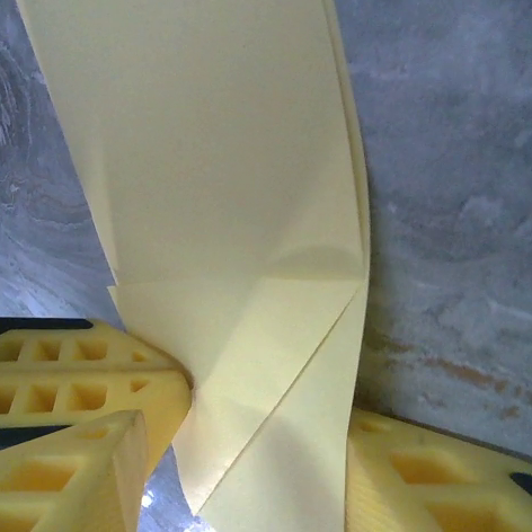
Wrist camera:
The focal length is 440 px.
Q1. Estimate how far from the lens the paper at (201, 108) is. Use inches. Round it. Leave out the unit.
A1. 4

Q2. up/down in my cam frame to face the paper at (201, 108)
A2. up

